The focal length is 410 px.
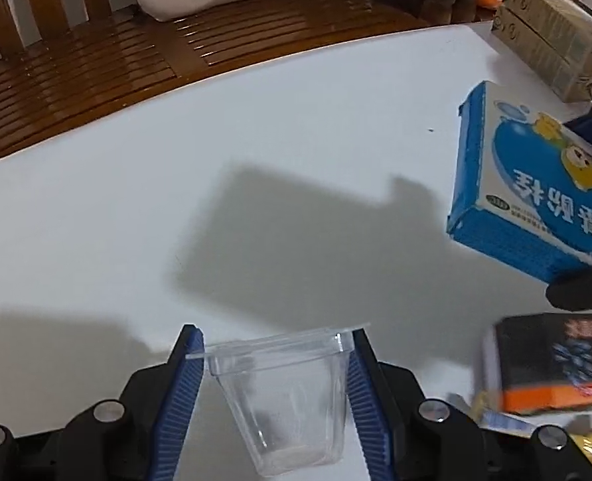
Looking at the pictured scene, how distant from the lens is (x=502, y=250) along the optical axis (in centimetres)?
10.7

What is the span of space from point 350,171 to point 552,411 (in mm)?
186

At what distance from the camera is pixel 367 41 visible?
35.3cm

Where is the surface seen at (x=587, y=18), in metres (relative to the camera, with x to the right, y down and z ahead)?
(0.280, -0.206, 0.268)

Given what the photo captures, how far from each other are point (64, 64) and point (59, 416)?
0.835m

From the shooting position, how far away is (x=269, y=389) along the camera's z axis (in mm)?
112

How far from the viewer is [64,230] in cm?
22.9

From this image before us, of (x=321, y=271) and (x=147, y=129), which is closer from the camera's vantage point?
(x=321, y=271)

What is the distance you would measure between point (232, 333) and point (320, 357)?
0.287 ft

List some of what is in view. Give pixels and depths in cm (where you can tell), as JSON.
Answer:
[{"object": "wooden bench", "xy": [44, 52], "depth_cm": 76.9}, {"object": "black-and-orange box", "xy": [565, 360], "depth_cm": 16.4}, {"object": "white table", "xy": [77, 251], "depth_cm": 22.2}, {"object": "clear plastic cup", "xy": [286, 400]}]

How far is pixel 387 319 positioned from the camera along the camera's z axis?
0.205 meters

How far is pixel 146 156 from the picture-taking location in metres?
0.264

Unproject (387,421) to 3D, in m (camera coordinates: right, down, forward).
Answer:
(0.020, 0.038, 0.078)

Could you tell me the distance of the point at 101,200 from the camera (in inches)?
9.56

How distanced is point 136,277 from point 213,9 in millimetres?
851

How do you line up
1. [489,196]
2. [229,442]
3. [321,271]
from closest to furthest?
[489,196]
[229,442]
[321,271]

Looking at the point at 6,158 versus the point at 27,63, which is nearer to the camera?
the point at 6,158

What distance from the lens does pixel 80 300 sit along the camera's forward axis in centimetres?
20.4
